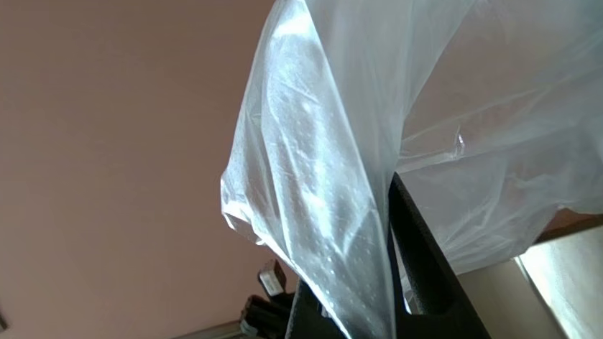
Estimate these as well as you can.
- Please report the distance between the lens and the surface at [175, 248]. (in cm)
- 93.7 cm
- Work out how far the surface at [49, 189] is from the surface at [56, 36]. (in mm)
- 281 mm
